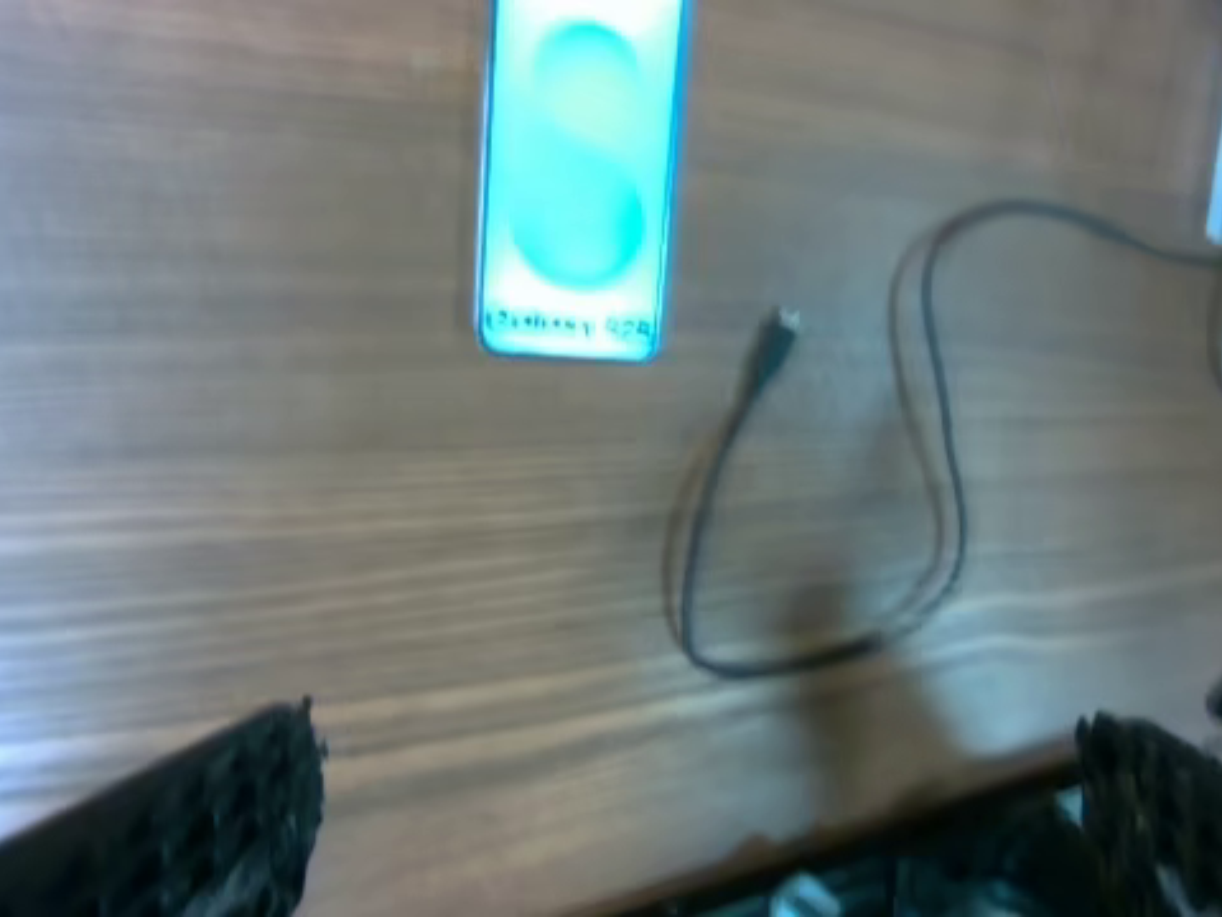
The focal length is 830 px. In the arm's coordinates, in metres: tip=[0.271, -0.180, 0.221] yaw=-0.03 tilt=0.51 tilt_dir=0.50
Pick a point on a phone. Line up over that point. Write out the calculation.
Phone: pixel (584, 62)
Where the gripper would land: (438, 431)
Offset right in the image ≈ 0.056 m
Offset up in the image ≈ 0.132 m
Image right, in the arm's axes = (cos(yaw), sin(yaw)) = (cos(-0.03), sin(-0.03)) = (1.000, -0.030)
Image up, in the arm's axes = (-sin(yaw), cos(yaw)) = (0.030, 1.000)
Move = offset right × image right + offset up × image up = 0.056 × (1.000, -0.030) + 0.132 × (0.030, 1.000) = (0.060, 0.130) m
Target = tip + move = (0.271, -0.180) + (0.060, 0.130) = (0.331, -0.050) m
Distance to move = √(0.060² + 0.130²) = 0.143 m
Lined up to begin with (within 0.02 m)? 0.143 ≥ 0.02, so no
